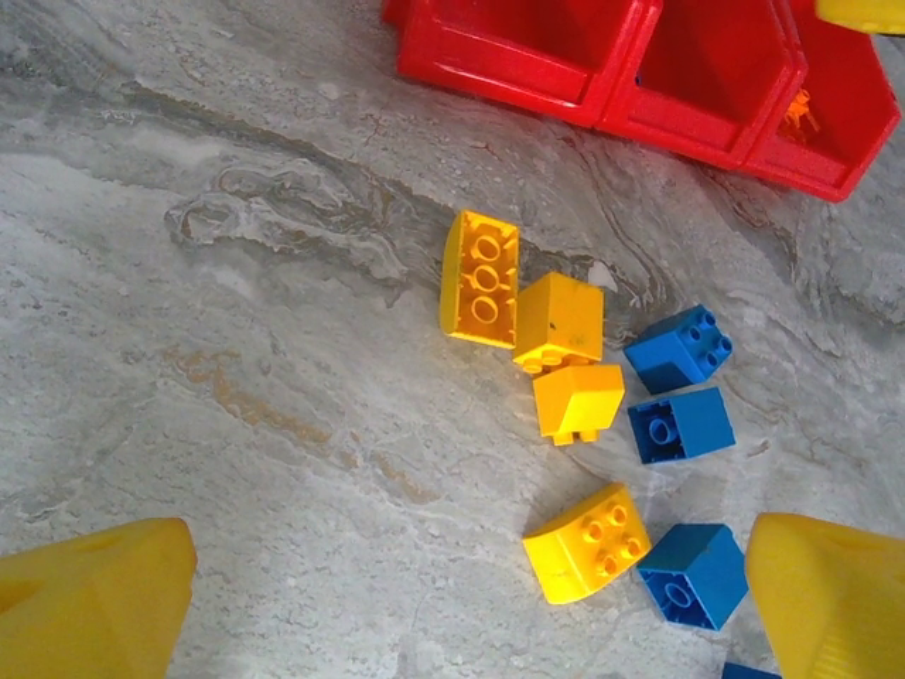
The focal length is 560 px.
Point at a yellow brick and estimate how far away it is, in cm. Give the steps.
Location: (560, 310)
Opposite edges: (558, 273), (558, 367)
Span in pixels = 367 - 273 = 94 px
Physical span ~ 4.5 cm
Depth = focal length * physical span / span in pixels = 560 * 4.5 / 94 = 26.8 cm
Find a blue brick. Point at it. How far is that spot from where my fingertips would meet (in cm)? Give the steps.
Where the fingertips would meet: pixel (467, 549), depth ~ 9.3 cm
Blue brick: pixel (686, 425), depth ~ 27.9 cm
Forward = object depth - fingertip depth = 27.9 - 9.3 = 18.6 cm
Right of the fingertips ~ 11.3 cm
Down from the fingertips ~ 0.8 cm
Straight-line distance = sqrt(forward**2 + right**2 + down**2) = sqrt(18.6**2 + 11.3**2 + 0.8**2) = 21.8 cm
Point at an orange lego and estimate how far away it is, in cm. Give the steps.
Location: (588, 545)
Opposite edges: (538, 578), (638, 516)
Span in pixels = sqrt((638 - 538)**2 + (578 - 516)**2) = 118 px
Physical span ~ 5.6 cm
Depth = focal length * physical span / span in pixels = 560 * 5.6 / 118 = 26.6 cm
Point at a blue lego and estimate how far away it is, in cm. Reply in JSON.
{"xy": [693, 573], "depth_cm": 25.4}
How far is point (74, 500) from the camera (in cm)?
18.6
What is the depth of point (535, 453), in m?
0.271
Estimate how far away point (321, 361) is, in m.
0.238
